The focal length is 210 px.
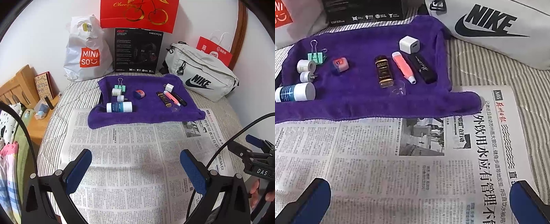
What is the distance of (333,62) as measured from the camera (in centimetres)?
37.7

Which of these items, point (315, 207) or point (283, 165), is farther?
point (283, 165)

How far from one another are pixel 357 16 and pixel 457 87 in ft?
1.13

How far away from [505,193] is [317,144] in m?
0.27

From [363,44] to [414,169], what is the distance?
0.30 metres

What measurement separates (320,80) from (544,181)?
0.41 metres

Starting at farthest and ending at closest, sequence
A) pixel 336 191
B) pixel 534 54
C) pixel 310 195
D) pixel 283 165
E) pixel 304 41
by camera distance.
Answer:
pixel 304 41, pixel 534 54, pixel 283 165, pixel 336 191, pixel 310 195

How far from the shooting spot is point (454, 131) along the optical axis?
0.953 feet

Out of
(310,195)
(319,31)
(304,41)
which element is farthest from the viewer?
(319,31)

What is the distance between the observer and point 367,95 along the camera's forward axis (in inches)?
13.53

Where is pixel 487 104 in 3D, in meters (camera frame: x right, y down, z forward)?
(0.115, -0.012, 0.308)

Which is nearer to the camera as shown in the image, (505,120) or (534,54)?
(505,120)

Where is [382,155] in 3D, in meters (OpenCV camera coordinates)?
(-0.040, 0.059, 0.278)

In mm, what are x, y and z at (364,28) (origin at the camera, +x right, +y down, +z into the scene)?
(-105, -181, 425)

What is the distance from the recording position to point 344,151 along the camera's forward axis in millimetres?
286

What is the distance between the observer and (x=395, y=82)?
0.36 m

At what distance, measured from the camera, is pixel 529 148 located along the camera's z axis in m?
0.26

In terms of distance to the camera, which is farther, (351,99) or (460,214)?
(351,99)

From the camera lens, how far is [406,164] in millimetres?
267

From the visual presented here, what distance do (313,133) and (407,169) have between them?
0.550 feet

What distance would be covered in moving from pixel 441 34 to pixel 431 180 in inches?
10.67

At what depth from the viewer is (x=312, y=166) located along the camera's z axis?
274mm

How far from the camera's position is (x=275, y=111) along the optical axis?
31.9 centimetres
